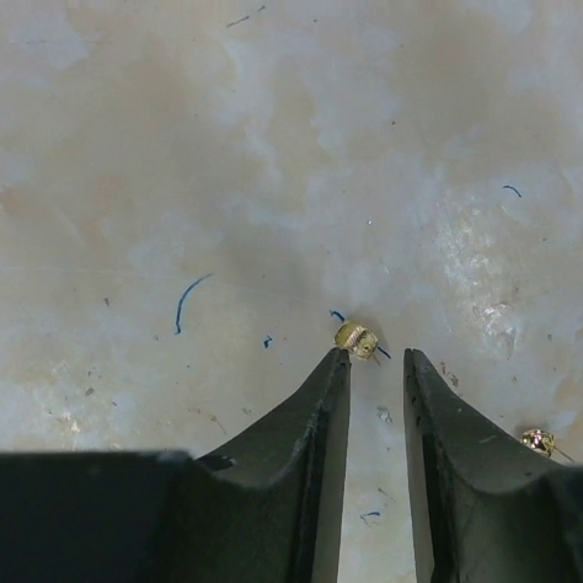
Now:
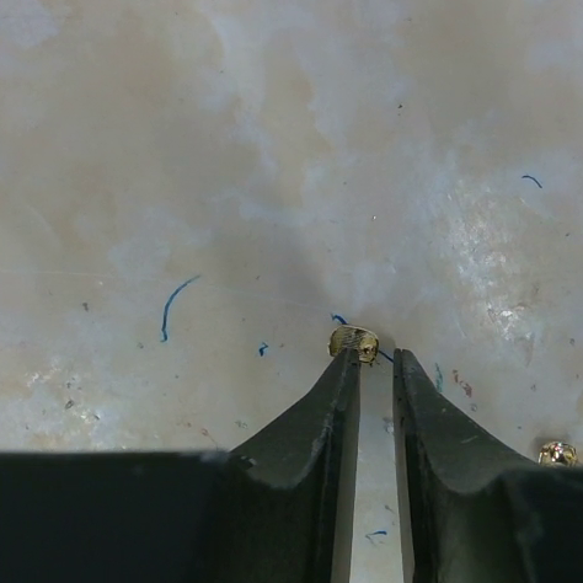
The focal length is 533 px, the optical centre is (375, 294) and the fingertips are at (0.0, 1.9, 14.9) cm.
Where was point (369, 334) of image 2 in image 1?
[365, 329]
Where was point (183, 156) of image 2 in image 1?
[198, 167]
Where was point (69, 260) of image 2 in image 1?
[93, 259]
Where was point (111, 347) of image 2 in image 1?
[129, 339]
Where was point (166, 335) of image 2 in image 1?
[180, 328]
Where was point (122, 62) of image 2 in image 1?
[145, 82]
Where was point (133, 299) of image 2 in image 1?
[150, 295]
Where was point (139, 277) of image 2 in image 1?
[156, 275]
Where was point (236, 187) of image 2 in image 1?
[245, 195]
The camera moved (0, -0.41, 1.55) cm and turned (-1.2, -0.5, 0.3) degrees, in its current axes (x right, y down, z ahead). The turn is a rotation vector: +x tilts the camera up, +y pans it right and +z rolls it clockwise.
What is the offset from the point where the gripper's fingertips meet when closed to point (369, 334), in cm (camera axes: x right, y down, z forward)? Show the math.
Match in image 1: (365, 329)
Lens distortion: small
Corrected for the turn = (365, 329) rotated by (1.2, 0.5, -0.3) degrees = (370, 318)
Disparity in y = 318 - 334 = -16 px
Pixels from centre = 318 - 294 = 24 px
Depth = (focal length * move down - pixels from centre * move ahead) / disparity = (533 * (-0.41) - 24 * 1.55) / (-16) = (-218.53 - 37.2) / (-16) = -255.73 / (-16) = 16.0 cm
Right of the camera = (x - centre x) * depth / focal length = (369 - 375) * 16.0 / 533 = -0.2 cm
Down from the camera = (y - centre y) * depth / focal length = (334 - 294) * 16.0 / 533 = 1.2 cm
Offset = (right, down, depth) - fingertips = (-0.2, 1.2, 16.0) - (0.0, 1.9, 14.9) = (-0.2, -0.7, 1.1) cm
Is that point where the fingertips would close? maybe
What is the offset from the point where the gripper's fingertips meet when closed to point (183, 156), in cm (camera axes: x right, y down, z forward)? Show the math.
Match in image 1: (198, 167)
Lens distortion: small
Corrected for the turn = (198, 167) rotated by (1.2, 0.5, -0.3) degrees = (202, 156)
Disparity in x = 202 - 183 = 19 px
Pixels from centre = 202 - 375 = -173 px
Depth = (focal length * move right - pixels from centre * move ahead) / disparity = (533 * 0 - (-173) * 1.55) / 19 = (0 - (-268.15)) / 19 = 268.15 / 19 = 14.1 cm
Right of the camera = (x - centre x) * depth / focal length = (183 - 375) * 14.1 / 533 = -5.1 cm
Down from the camera = (y - centre y) * depth / focal length = (156 - 294) * 14.1 / 533 = -3.7 cm
Offset = (right, down, depth) - fingertips = (-5.1, -3.7, 14.1) - (0.0, 1.9, 14.9) = (-5.1, -5.6, -0.8) cm
Is that point where the fingertips would close? no
